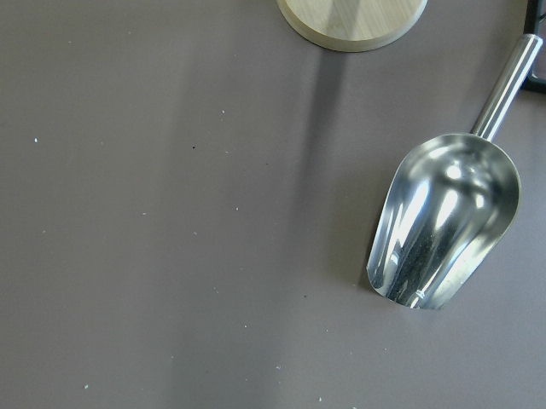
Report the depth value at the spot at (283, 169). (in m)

0.356

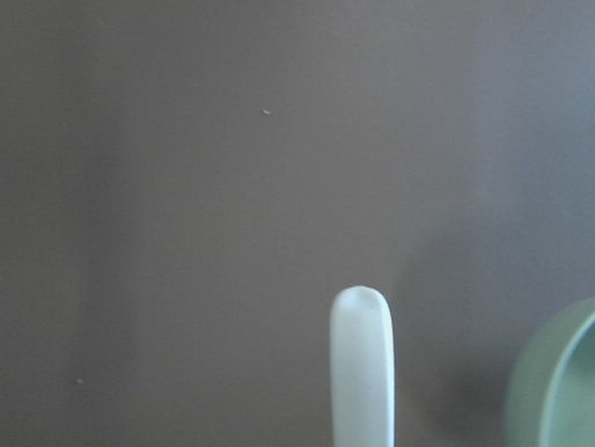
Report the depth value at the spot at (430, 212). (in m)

0.324

